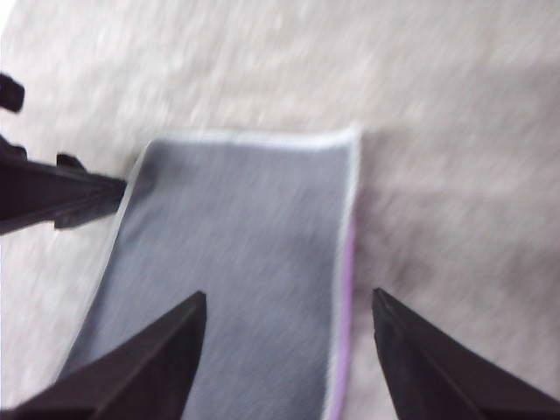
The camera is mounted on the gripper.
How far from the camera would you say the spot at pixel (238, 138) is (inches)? about 10.9 inches
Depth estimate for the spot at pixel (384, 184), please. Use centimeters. about 20.3 centimeters
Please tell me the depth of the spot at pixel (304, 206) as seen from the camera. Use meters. about 0.227 meters
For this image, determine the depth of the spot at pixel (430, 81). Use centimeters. about 20.4 centimeters
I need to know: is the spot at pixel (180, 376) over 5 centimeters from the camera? yep
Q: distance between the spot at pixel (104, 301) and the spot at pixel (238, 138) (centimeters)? about 16.4 centimeters
